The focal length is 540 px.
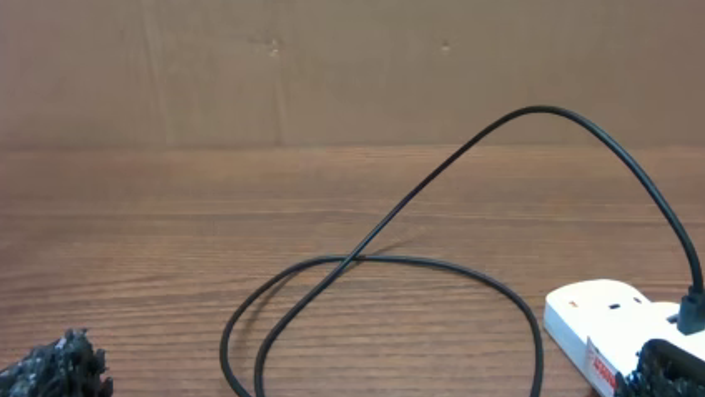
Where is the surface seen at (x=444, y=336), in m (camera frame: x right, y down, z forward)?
(0.061, 0.090, 0.356)

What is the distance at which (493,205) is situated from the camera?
1.631 feet

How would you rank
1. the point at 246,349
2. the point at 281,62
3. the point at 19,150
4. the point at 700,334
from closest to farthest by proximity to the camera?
the point at 700,334
the point at 246,349
the point at 281,62
the point at 19,150

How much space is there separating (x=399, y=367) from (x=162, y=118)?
0.466 m

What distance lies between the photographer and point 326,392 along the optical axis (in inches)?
12.72

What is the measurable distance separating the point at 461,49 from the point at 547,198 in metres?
0.191

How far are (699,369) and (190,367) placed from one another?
0.321 meters

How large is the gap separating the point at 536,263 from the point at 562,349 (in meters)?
0.099

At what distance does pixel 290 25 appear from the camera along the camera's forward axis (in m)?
0.589

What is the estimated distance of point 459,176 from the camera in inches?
21.76

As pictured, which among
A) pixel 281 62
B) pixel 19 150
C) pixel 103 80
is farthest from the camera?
pixel 19 150

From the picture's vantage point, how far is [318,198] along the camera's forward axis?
0.530 m

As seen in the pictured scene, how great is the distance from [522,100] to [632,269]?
0.254 m

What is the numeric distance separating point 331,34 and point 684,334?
0.450 metres

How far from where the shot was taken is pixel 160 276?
0.437m

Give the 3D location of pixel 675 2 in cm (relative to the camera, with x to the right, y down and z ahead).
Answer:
(32.9, -19.9, 52.2)

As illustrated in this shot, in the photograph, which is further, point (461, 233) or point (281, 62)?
point (281, 62)

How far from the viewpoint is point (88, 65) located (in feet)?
2.111

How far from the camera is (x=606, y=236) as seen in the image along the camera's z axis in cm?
43.9

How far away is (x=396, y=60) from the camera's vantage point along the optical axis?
1.939 feet

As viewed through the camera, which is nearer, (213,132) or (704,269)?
(704,269)

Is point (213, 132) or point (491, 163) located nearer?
point (491, 163)

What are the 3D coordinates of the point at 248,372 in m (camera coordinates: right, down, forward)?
(-0.064, 0.107, 0.342)
